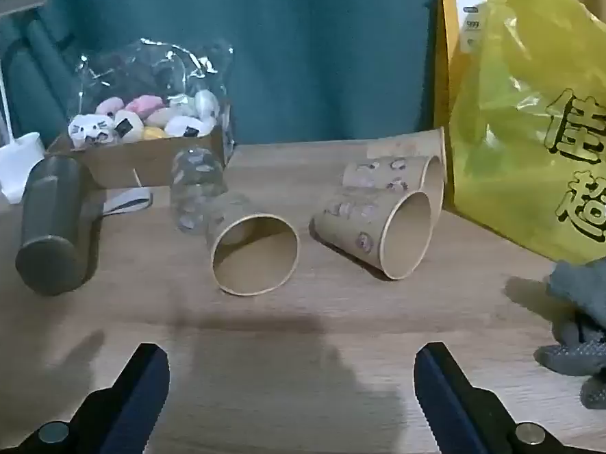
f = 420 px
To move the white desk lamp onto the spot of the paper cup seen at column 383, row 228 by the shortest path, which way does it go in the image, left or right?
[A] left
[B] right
[B] right
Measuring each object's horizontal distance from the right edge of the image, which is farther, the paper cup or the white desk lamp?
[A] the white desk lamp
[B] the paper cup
[A] the white desk lamp
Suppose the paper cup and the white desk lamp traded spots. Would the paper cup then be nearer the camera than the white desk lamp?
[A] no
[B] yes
[A] no
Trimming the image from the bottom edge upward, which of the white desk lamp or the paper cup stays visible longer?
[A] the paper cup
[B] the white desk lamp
[B] the white desk lamp
